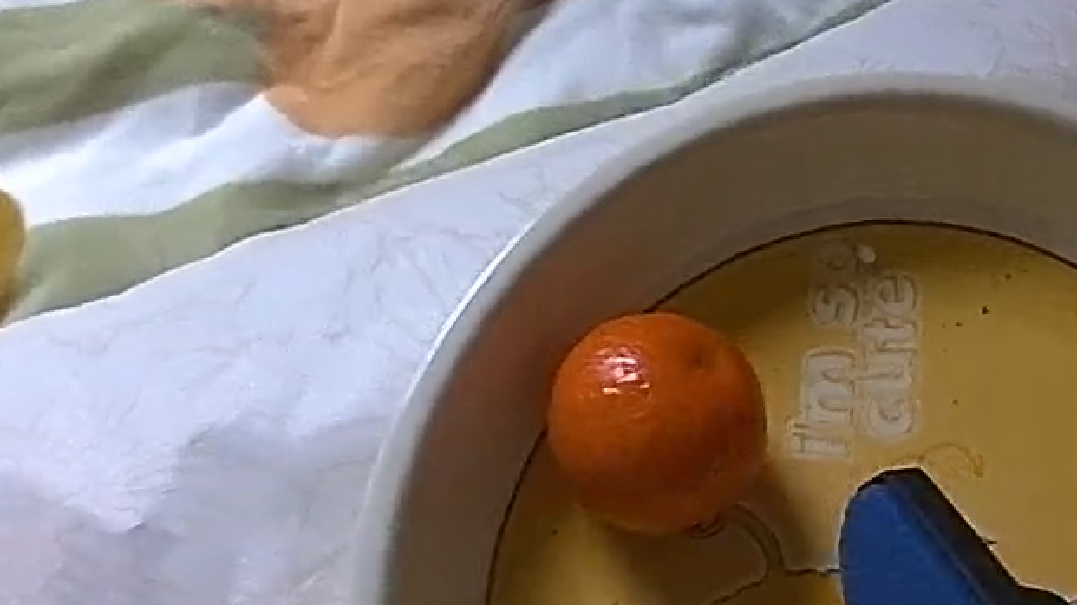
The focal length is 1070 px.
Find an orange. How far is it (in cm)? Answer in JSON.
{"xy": [656, 409], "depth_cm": 15.9}
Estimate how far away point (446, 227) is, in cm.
23.8
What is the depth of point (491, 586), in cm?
17.4
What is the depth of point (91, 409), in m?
0.217
